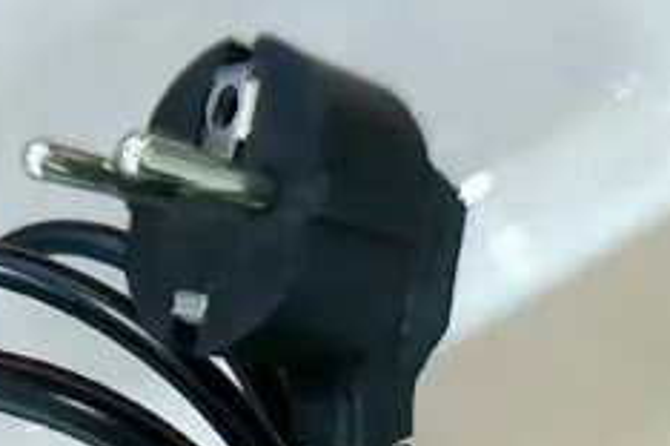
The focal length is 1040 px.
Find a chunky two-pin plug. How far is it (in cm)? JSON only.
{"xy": [296, 238], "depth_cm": 10.6}
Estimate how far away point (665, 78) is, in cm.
35.1
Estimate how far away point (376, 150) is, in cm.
11.0
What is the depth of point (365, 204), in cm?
10.9
